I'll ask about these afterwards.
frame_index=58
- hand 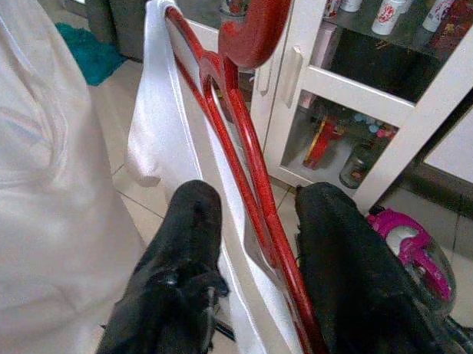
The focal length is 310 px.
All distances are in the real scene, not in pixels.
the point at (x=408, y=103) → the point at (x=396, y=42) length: 11.9 cm
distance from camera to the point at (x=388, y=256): 6.6 cm
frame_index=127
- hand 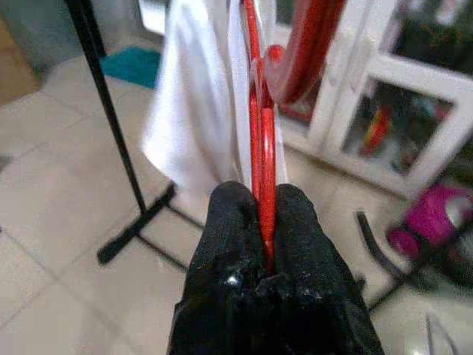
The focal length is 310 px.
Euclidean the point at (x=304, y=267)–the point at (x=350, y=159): 108.4 cm
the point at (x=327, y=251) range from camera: 6.9 cm
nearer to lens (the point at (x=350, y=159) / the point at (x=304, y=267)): the point at (x=304, y=267)
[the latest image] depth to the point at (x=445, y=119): 81.0 cm
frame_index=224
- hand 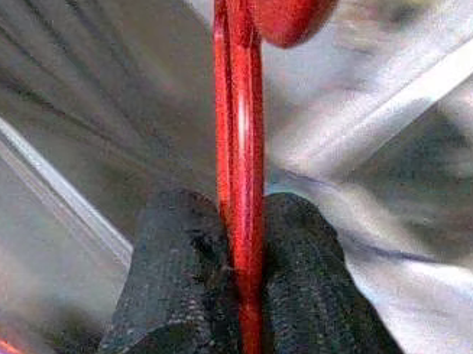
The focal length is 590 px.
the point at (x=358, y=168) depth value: 101.0 cm
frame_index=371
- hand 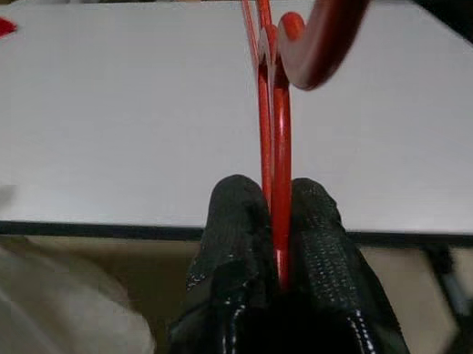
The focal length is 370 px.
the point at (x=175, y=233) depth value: 27.7 cm
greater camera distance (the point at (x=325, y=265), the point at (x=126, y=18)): the point at (x=126, y=18)
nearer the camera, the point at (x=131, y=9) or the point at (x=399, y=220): the point at (x=399, y=220)
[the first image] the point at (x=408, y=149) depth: 67.0 cm
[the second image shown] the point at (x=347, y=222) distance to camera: 98.6 cm
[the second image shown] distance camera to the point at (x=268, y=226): 7.6 cm
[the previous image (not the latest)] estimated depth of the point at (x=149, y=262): 7.2 cm
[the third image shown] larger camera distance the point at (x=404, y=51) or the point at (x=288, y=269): the point at (x=404, y=51)
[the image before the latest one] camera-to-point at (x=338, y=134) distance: 102.1 cm
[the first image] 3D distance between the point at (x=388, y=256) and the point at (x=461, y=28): 61.1 cm
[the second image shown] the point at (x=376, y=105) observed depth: 94.5 cm
